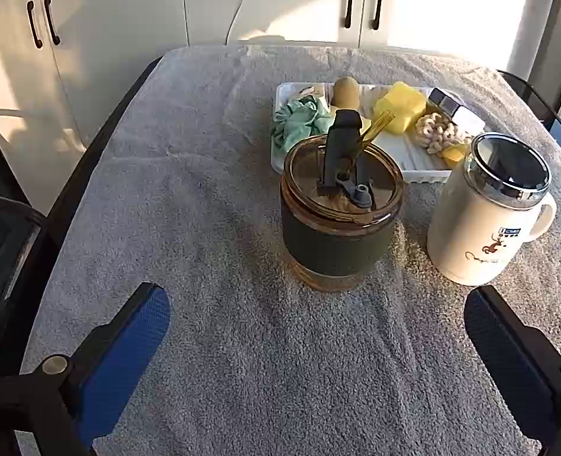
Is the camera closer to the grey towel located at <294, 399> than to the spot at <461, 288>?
Yes

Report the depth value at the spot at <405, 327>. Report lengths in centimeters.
28.5

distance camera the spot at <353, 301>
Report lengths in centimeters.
30.4

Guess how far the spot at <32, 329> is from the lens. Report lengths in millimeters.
279

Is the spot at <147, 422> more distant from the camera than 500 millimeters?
No

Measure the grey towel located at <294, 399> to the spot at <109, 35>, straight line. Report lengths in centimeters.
82.7

